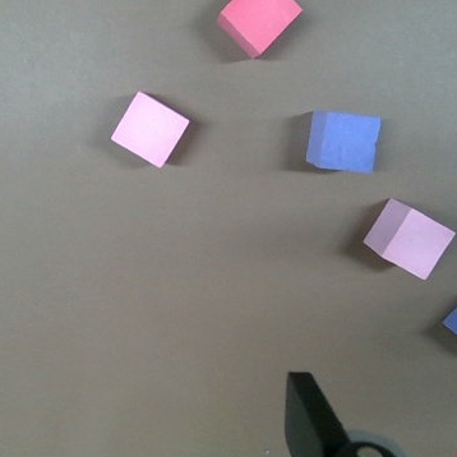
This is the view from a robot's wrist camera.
How much should the hand move in the plane normal to the approach direction to point right at the pink block at (x=261, y=13)?
Aligning the claw with the pink block at (x=261, y=13) in the end effector's frame takes 100 millimeters right and 233 millimeters up.

How far is the pale pink cube at (x=149, y=129) from my fingertips?
Straight-line range from the fingertips to the pale pink cube at (x=149, y=129): 396 millimeters.

What's the approach-axis offset to the pink block at (x=261, y=13) from the fingertips?
The axial distance from the jaws to the pink block at (x=261, y=13) is 360 millimeters.

